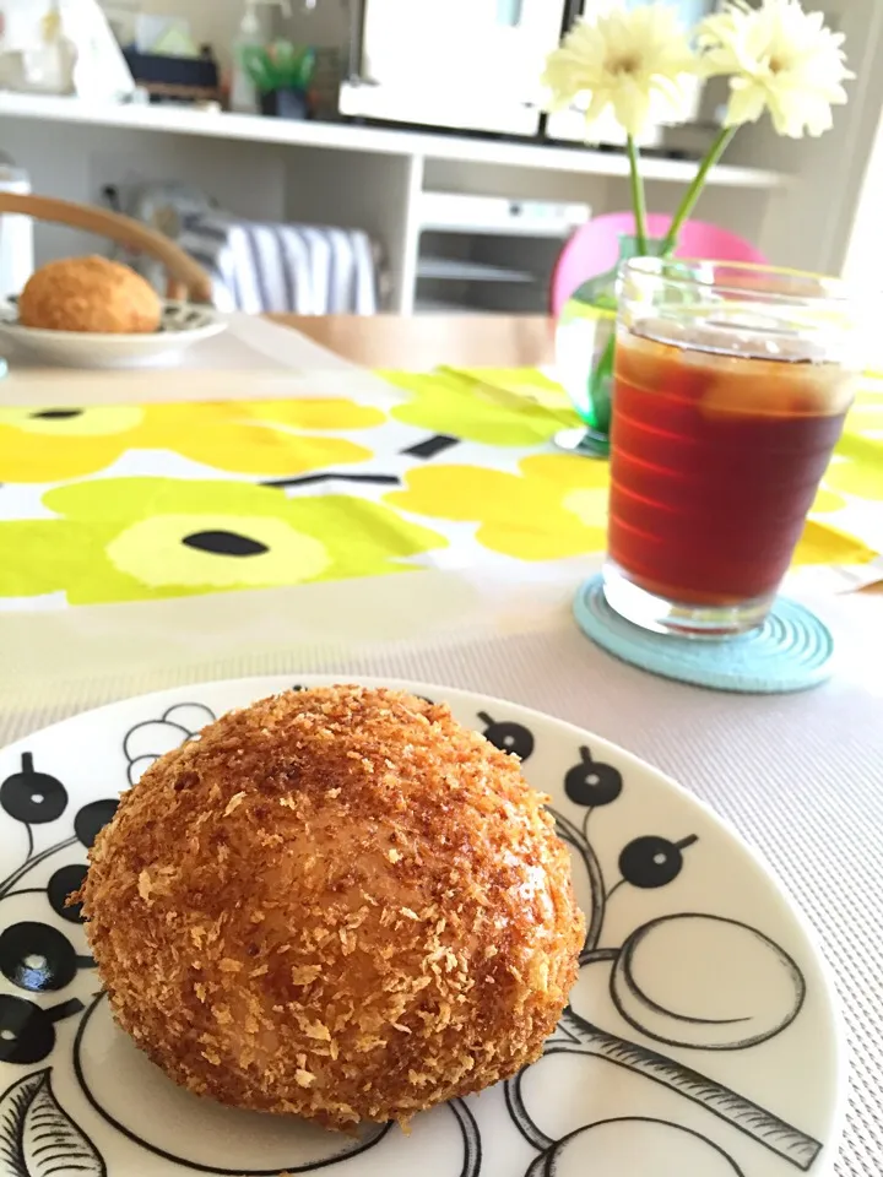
Ranking the teal crocheted coaster at [724, 658] and the spot at [645, 950] by distance from the camera, which comes out farther?
Options: the teal crocheted coaster at [724, 658] | the spot at [645, 950]
the teal crocheted coaster at [724, 658]
Would you say the spot at [694, 498] sits under 30 cm away from the camera?
Options: Yes | No
No
I want to know how far the spot at [390, 947] is from the camera.
Options: 37.5 cm | 73.5 cm
37.5 cm
Say the depth of the spot at [265, 891].
Options: 37.7 cm | 64.8 cm | 21.9 cm
37.7 cm
distance the teal crocheted coaster at [724, 658] and the spot at [265, 891]
Options: 36.4 cm | 12.6 cm | 21.5 cm
21.5 cm
